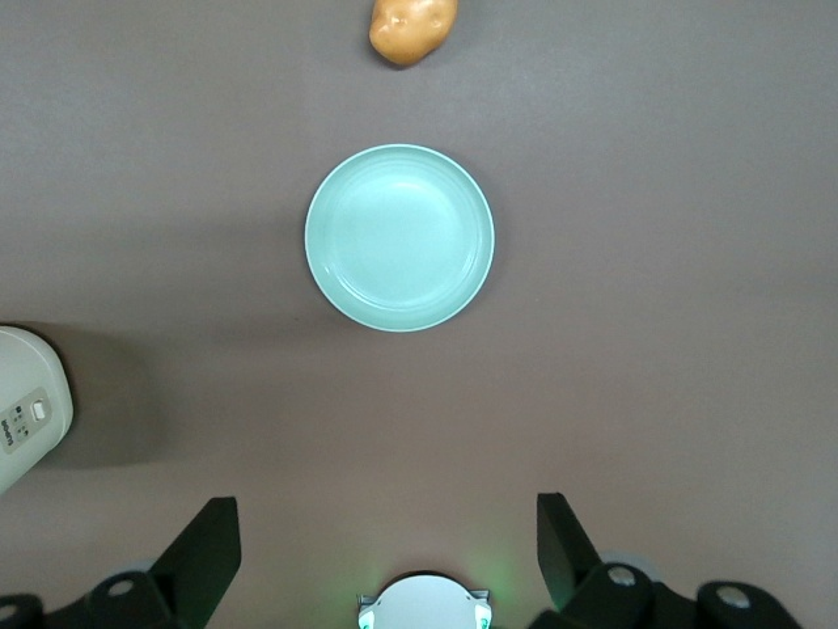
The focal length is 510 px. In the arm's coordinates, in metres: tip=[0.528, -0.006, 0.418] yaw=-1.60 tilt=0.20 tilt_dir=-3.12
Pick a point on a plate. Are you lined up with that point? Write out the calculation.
Plate: at (400, 239)
Where the gripper would land: (412, 242)
Gap right in the picture ≈ -0.014 m
Gap up in the picture ≈ 0.005 m
Picture right, in the arm's axes = (cos(yaw), sin(yaw)) = (cos(-1.60), sin(-1.60)) = (-0.029, -1.000)
Picture up, in the arm's axes = (-sin(yaw), cos(yaw)) = (1.000, -0.029)
Move = gap right × picture right + gap up × picture up = -0.014 × (-0.029, -1.000) + 0.005 × (1.000, -0.029) = (0.005, 0.014) m
Target = tip + move = (0.528, -0.006) + (0.005, 0.014) = (0.533, 0.008) m
Length of the move = √(0.005² + 0.014²) = 0.015 m
Lined up (within 0.02 m)? 0.015 < 0.02, so yes
